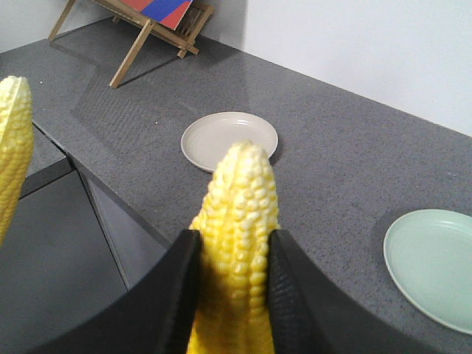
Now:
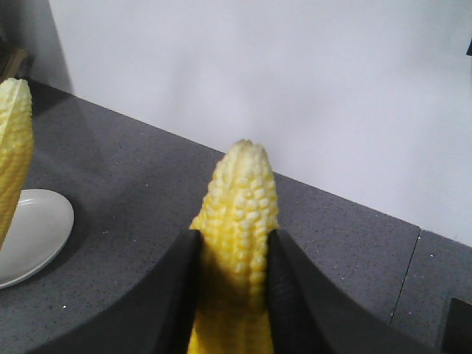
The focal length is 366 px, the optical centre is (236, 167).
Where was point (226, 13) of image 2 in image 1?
out of view
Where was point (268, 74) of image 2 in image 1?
[460, 32]
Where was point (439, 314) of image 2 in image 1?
out of view
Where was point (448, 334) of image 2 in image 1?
out of view
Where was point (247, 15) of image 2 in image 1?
out of view
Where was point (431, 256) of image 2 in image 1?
out of view
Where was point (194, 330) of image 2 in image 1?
moved
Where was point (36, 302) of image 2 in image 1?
hidden
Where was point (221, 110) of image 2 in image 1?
[398, 65]
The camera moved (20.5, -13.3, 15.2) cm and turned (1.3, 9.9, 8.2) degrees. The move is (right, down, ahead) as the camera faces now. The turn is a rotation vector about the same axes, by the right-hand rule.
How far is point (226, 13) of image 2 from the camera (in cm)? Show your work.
In image 1: out of view, so can't triangulate
Depth: about 59.4 cm
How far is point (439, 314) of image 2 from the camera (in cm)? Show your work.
In image 1: out of view, so can't triangulate
Depth: about 48.7 cm
